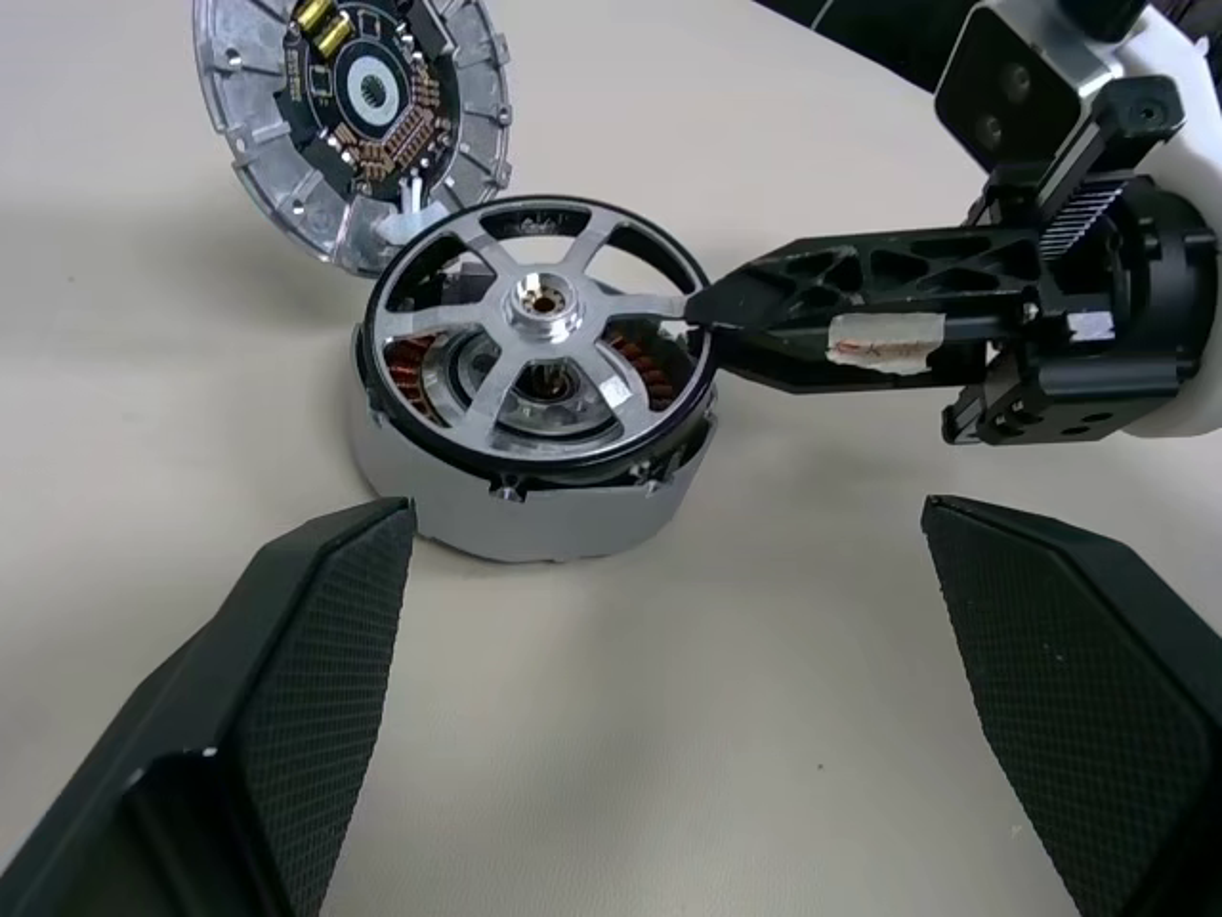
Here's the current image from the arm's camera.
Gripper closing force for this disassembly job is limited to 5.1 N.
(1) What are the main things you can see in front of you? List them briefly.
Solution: Spoked metal wheel, grey round base, metal disc with circuit board, black grippers, pale tabletop
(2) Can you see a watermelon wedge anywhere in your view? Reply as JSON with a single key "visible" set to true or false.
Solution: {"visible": false}
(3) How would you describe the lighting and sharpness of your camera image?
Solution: The scene is evenly lit with soft shadows, and the image is a little soft but clear enough to make out the parts.
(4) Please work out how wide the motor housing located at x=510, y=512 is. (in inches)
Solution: 3.2 in
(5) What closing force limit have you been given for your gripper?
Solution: 5.1 N
